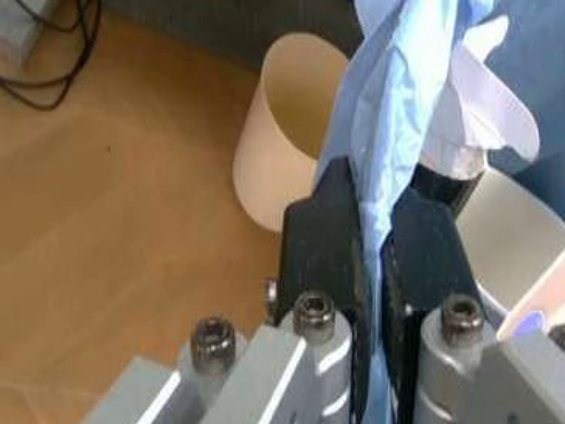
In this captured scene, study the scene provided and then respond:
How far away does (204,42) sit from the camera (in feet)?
3.733

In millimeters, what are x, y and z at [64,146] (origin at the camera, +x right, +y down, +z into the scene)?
(-396, -90, 945)

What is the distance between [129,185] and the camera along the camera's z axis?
0.967m

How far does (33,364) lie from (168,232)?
0.904ft

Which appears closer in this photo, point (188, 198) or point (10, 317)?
point (10, 317)

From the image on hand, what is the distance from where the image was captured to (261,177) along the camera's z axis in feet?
3.112

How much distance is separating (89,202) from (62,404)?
265 millimetres

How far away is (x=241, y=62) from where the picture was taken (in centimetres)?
117.3

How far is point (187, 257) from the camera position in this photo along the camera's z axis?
3.153ft

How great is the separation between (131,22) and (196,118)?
0.702ft

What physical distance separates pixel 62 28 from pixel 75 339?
475 mm

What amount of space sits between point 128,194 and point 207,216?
5.93 inches

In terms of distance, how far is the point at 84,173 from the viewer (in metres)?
0.942

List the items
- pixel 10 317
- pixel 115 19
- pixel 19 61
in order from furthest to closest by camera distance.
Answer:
pixel 115 19 → pixel 19 61 → pixel 10 317

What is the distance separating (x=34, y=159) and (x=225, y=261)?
1.196 feet

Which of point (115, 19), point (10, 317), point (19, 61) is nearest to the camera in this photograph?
point (10, 317)

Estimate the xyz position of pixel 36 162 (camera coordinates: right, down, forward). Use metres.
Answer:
(-0.432, -0.066, 0.915)

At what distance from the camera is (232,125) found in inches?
43.57

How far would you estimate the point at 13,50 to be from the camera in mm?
934

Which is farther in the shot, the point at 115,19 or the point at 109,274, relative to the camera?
the point at 115,19

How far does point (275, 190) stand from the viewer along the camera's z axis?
94.6 centimetres

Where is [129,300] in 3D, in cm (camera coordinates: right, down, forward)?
(-26.2, 11.4, 89.3)

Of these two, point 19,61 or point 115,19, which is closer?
point 19,61
